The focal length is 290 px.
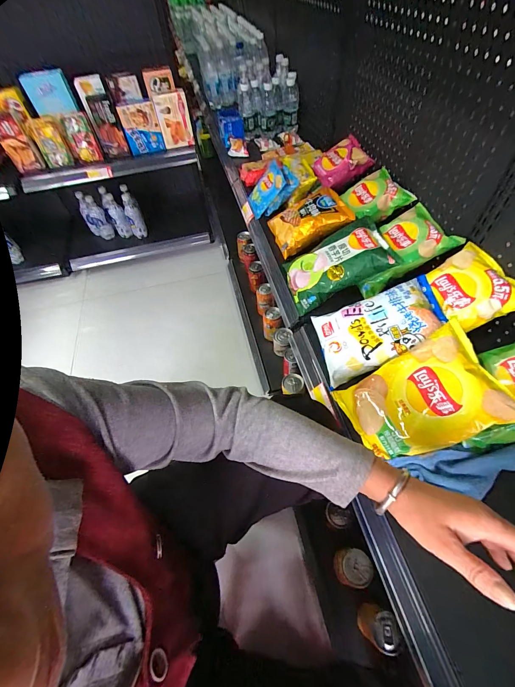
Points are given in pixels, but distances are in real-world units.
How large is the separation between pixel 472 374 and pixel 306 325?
31.7 centimetres

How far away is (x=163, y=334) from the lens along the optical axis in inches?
55.33

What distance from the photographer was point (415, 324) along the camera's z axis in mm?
501

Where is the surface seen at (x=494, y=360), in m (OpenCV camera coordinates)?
(0.383, 0.027, 0.473)

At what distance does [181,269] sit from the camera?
133.5cm

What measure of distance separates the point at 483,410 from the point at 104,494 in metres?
0.465

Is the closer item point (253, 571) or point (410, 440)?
point (410, 440)

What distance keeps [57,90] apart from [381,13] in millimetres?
996

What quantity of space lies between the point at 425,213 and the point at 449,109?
18.1 centimetres

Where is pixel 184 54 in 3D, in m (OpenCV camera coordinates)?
(-0.446, -1.774, 1.794)

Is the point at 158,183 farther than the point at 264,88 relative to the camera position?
Yes

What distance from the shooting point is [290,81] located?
3.372 ft

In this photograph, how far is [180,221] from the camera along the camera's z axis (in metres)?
1.319

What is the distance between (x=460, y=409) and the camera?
1.333 feet

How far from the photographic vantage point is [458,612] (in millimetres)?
477

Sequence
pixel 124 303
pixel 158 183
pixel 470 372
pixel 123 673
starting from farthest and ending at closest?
pixel 124 303 > pixel 158 183 > pixel 470 372 > pixel 123 673

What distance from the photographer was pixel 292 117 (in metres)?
1.103

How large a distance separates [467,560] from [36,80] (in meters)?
1.545

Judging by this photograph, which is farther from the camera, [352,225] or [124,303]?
[124,303]

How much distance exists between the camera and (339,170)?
82.6 centimetres

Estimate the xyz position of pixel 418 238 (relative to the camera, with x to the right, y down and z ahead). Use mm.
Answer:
(336, -219, 610)

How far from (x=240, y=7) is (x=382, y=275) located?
1.574 meters

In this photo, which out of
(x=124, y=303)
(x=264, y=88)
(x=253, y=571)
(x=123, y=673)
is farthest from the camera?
(x=124, y=303)
